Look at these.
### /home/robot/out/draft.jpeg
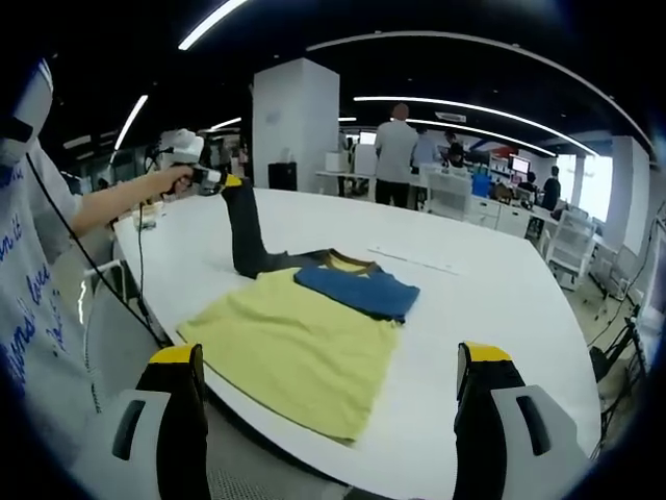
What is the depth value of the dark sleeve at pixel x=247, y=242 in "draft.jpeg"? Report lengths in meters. 0.514 meters
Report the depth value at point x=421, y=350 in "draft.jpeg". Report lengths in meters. 0.328 meters
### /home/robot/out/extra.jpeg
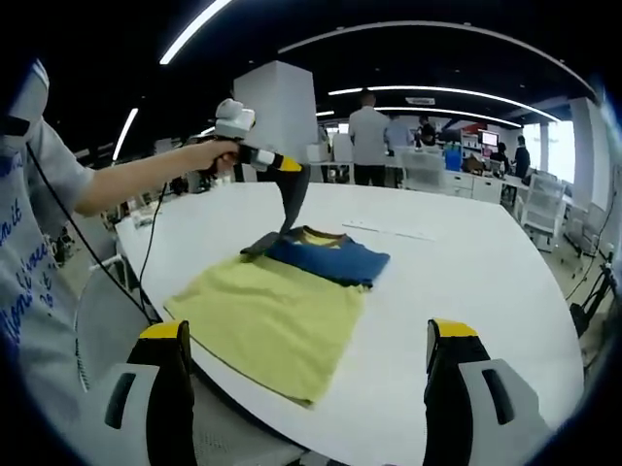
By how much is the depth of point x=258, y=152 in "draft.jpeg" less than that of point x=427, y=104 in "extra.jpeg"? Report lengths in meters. 1.214 meters
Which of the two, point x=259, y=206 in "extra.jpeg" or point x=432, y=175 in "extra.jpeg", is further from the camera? point x=432, y=175 in "extra.jpeg"
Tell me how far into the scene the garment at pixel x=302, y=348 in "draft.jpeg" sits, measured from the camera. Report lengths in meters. 0.337 meters
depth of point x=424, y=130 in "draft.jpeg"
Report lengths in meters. 5.131 meters
